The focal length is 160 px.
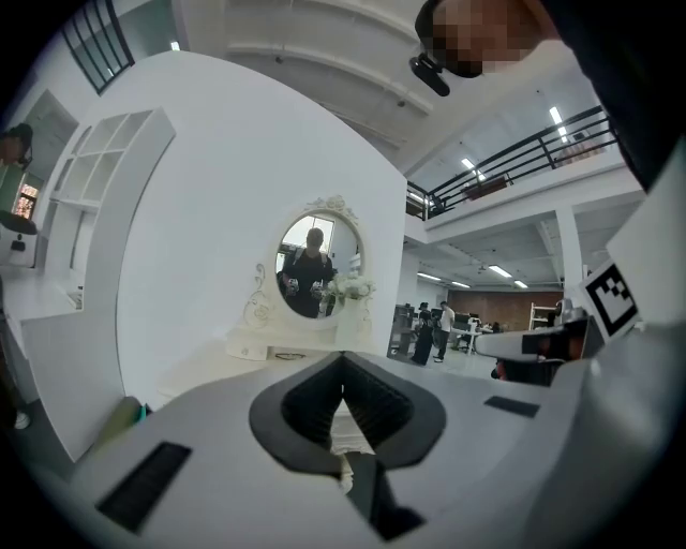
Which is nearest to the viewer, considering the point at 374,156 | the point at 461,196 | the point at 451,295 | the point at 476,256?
the point at 374,156

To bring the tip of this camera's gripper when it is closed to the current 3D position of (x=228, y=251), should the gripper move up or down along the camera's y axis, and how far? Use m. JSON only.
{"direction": "up", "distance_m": 0.157}

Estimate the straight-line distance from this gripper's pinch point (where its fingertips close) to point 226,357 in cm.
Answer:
68.0

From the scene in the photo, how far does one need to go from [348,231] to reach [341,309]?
16.36 inches

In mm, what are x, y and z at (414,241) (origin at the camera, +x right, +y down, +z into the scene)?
(1382, -610, 2861)

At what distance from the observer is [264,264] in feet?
2.28

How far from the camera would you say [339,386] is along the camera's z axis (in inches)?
3.79

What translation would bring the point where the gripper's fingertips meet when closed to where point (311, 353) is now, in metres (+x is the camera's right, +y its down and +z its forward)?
(-0.144, 0.313, 0.587)

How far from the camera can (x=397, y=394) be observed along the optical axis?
60 mm

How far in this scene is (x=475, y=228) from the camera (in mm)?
1807

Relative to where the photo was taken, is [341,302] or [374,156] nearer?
[341,302]

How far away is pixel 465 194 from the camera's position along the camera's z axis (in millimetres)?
2311

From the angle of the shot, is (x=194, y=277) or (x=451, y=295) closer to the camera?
(x=194, y=277)

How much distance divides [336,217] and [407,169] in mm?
4244

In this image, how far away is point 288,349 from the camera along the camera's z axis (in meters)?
0.67

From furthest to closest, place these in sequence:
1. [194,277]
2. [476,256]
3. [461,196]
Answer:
[476,256], [461,196], [194,277]

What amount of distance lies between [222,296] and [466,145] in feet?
18.30

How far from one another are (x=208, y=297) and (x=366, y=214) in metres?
0.90

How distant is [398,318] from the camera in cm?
378.9

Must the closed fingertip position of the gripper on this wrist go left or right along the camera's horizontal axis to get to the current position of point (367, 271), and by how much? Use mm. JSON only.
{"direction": "right", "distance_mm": 131}

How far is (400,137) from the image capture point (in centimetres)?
359.0

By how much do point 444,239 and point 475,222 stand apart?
2.068 feet

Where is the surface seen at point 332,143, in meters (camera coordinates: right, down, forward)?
(-0.049, -0.811, 0.839)

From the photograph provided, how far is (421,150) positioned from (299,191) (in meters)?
4.32

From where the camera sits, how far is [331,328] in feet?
2.55

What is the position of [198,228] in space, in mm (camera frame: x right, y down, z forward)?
(-670, -214, 605)
